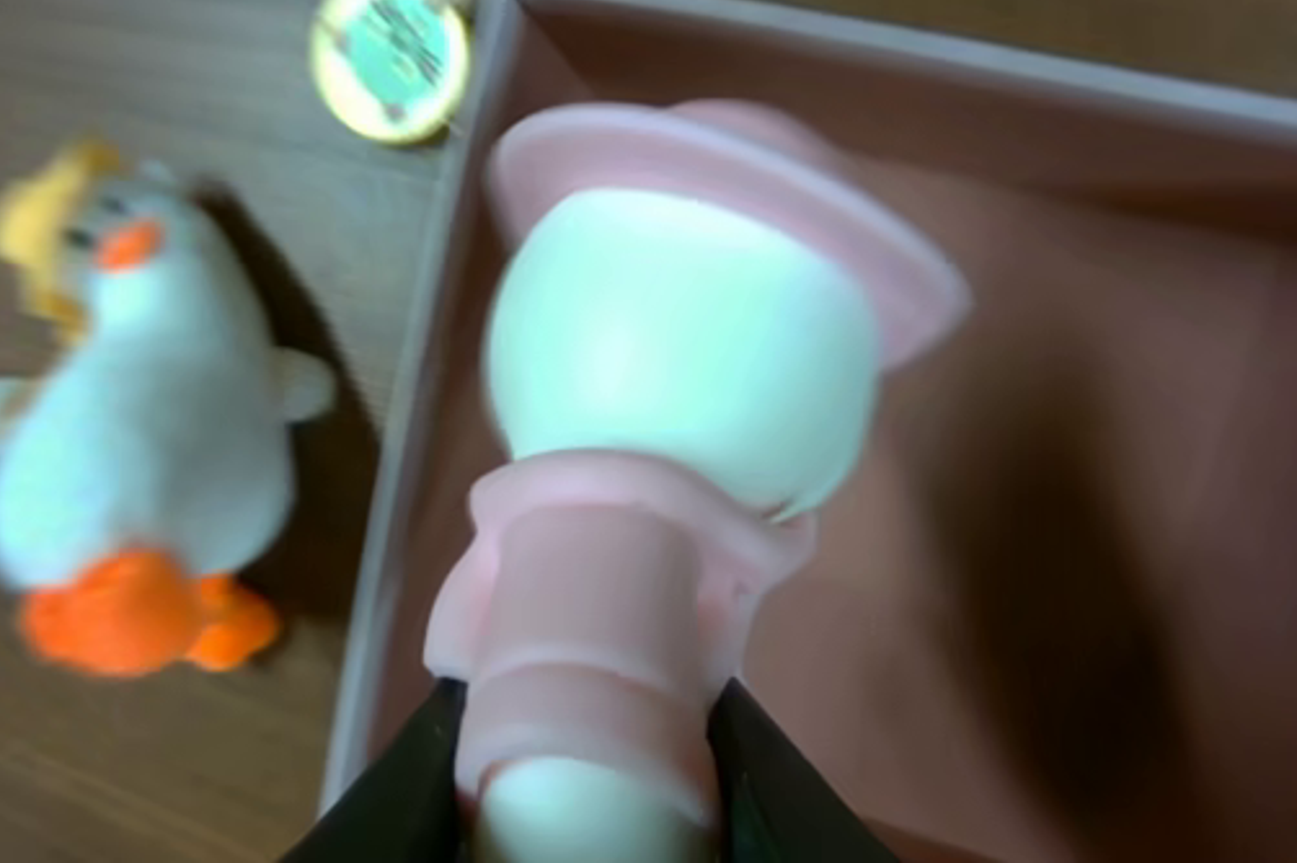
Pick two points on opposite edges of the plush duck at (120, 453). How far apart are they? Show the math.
Real span ≈ 13.5 cm
Endpoints: (72, 664), (180, 196)
Span in pixels = √((180 − 72)² + (664 − 196)²) = 480 px
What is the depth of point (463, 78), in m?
0.251
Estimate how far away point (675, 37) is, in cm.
16.4
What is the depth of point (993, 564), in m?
0.236
